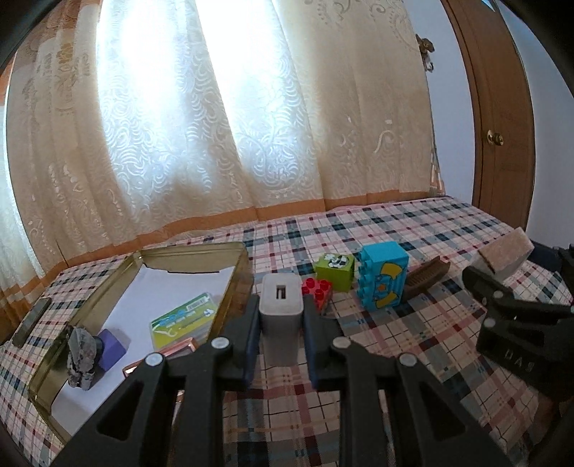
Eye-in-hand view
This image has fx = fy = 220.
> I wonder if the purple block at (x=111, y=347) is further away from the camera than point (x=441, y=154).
nope
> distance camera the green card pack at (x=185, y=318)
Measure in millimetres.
187 mm
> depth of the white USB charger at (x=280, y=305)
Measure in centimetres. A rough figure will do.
11 cm
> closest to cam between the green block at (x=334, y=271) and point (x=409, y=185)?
the green block at (x=334, y=271)
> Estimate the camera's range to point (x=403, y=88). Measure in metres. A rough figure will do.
0.33 m
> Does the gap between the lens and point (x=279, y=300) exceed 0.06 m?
yep
